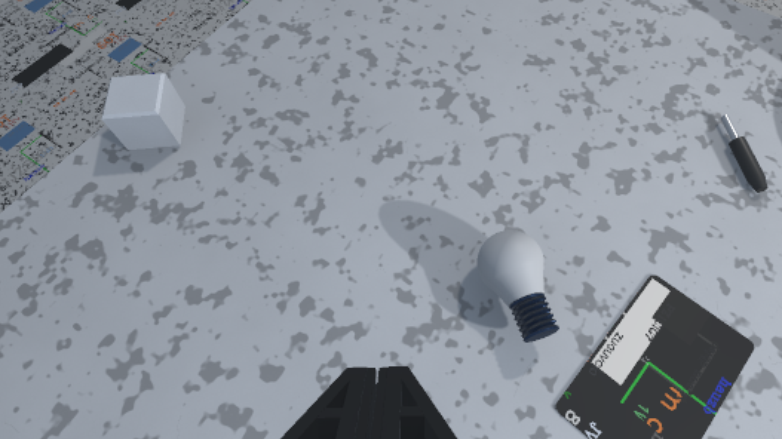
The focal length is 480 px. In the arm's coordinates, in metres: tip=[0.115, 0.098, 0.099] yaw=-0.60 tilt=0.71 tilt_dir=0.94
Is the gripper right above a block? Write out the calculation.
Block: pixel (144, 111)
Going straight down, the gripper lands at: (391, 423)
Error right in the image ≈ -0.124 m
Error up in the image ≈ 0.150 m
Image right, in the arm's axes = (cos(yaw), sin(yaw)) = (cos(-0.60), sin(-0.60)) = (0.825, -0.565)
Image up, in the arm's axes = (-sin(yaw), cos(yaw)) = (0.565, 0.825)
Move = error right * image right + error up * image up = -0.124 * (0.825, -0.565) + 0.150 * (0.565, 0.825) = (-0.018, 0.194) m
Target = tip + move = (0.115, 0.098) + (-0.018, 0.194) = (0.097, 0.292) m
Distance to move = sqrt((-0.018)^2 + 0.194^2) = 0.195 m
Lined up (within 0.02 m)? 0.195 >= 0.02, so no
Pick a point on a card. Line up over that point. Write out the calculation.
Card: pixel (656, 383)
Going straight down, the gripper lands at: (391, 423)
Error right in the image ≈ 0.119 m
Error up in the image ≈ 0.014 m
Image right, in the arm's axes = (cos(yaw), sin(yaw)) = (cos(-0.60), sin(-0.60)) = (0.825, -0.565)
Image up, in the arm's axes = (-sin(yaw), cos(yaw)) = (0.565, 0.825)
Move = error right * image right + error up * image up = 0.119 * (0.825, -0.565) + 0.014 * (0.565, 0.825) = (0.106, -0.056) m
Target = tip + move = (0.115, 0.098) + (0.106, -0.056) = (0.221, 0.042) m
Distance to move = sqrt(0.106^2 + (-0.056)^2) = 0.120 m
Lined up to begin with (within 0.02 m)? 0.120 >= 0.02, so no
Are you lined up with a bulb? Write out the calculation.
Bulb: pixel (518, 281)
Going straight down, the gripper lands at: (391, 423)
Error right in the image ≈ 0.057 m
Error up in the image ≈ 0.055 m
Image right, in the arm's axes = (cos(yaw), sin(yaw)) = (cos(-0.60), sin(-0.60)) = (0.825, -0.565)
Image up, in the arm's axes = (-sin(yaw), cos(yaw)) = (0.565, 0.825)
Move = error right * image right + error up * image up = 0.057 * (0.825, -0.565) + 0.055 * (0.565, 0.825) = (0.078, 0.013) m
Target = tip + move = (0.115, 0.098) + (0.078, 0.013) = (0.193, 0.111) m
Distance to move = sqrt(0.078^2 + 0.013^2) = 0.079 m
Lined up (within 0.02 m)? 0.079 >= 0.02, so no
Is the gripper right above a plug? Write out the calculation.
Plug: pixel (745, 157)
Going straight down, the gripper lands at: (391, 423)
Error right in the image ≈ 0.193 m
Error up in the image ≈ 0.131 m
Image right, in the arm's axes = (cos(yaw), sin(yaw)) = (cos(-0.60), sin(-0.60)) = (0.825, -0.565)
Image up, in the arm's axes = (-sin(yaw), cos(yaw)) = (0.565, 0.825)
Move = error right * image right + error up * image up = 0.193 * (0.825, -0.565) + 0.131 * (0.565, 0.825) = (0.233, -0.001) m
Target = tip + move = (0.115, 0.098) + (0.233, -0.001) = (0.348, 0.097) m
Distance to move = sqrt(0.233^2 + (-0.001)^2) = 0.233 m
Lined up (within 0.02 m)? 0.233 >= 0.02, so no
